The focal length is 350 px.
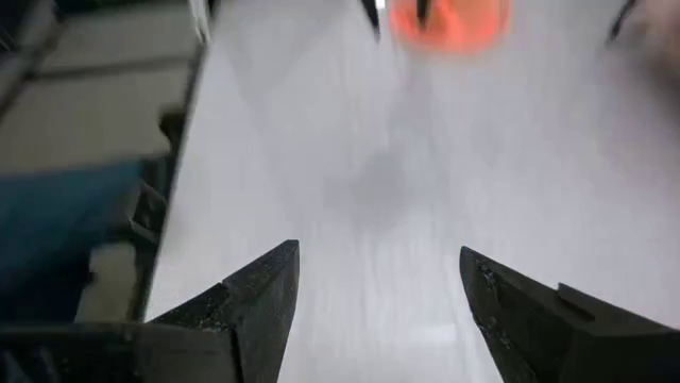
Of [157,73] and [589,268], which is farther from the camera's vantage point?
[157,73]

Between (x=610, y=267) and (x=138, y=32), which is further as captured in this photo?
(x=138, y=32)

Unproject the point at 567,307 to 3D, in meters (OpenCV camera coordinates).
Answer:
(0.043, 0.021, 0.064)

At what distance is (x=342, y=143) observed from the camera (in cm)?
36.6

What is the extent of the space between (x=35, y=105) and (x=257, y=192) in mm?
1811

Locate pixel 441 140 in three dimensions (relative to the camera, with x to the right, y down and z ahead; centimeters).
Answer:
(10.3, -5.4, 35.4)

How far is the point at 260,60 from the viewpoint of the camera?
1.488 ft

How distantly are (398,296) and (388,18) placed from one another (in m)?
0.379

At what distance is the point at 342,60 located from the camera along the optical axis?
0.436 meters

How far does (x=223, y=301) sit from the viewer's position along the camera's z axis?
0.222 feet

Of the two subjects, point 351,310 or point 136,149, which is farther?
point 136,149

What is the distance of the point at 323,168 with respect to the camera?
0.350m

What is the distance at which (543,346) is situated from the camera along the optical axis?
0.220 ft

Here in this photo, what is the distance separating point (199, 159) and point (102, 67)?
1.703 metres

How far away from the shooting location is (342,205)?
0.326 meters

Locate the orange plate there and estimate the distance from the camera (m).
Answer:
[452, 22], 0.451 m

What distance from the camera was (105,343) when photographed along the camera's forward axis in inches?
1.45

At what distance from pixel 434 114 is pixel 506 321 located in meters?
0.322
